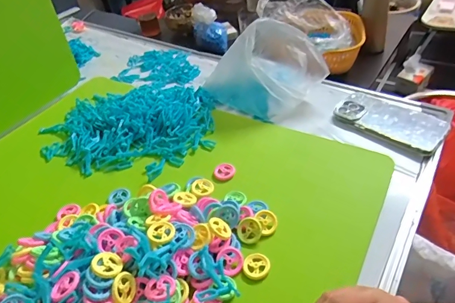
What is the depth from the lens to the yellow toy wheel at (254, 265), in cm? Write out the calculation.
Edges: (242, 267), (270, 267)
Actual size across the line of sight ≈ 3.1 cm
Size in pixels = 270 − 242 = 28 px
Focal length ≈ 380 px
Distance from the camera = focal length × actual size / size in pixels = 380 × 3.1 / 28 = 42.1 cm
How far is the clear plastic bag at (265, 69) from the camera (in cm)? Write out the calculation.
Edges: (303, 32), (230, 108)
Actual size across the line of sight ≈ 18.4 cm
Size in pixels = √((303 − 230)² + (108 − 32)²) = 105 px
Distance from the camera = focal length × actual size / size in pixels = 380 × 18.4 / 105 = 66.6 cm
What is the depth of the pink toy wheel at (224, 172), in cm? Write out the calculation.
Edges: (213, 172), (235, 172)
Actual size across the line of sight ≈ 3.2 cm
Size in pixels = 235 − 213 = 22 px
Distance from the camera = focal length × actual size / size in pixels = 380 × 3.2 / 22 = 55.3 cm
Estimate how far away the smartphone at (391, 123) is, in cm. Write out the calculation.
Edges: (340, 101), (442, 140)
Actual size across the line of sight ≈ 17.5 cm
Size in pixels = √((442 − 340)² + (140 − 101)²) = 109 px
Distance from the camera = focal length × actual size / size in pixels = 380 × 17.5 / 109 = 61.0 cm
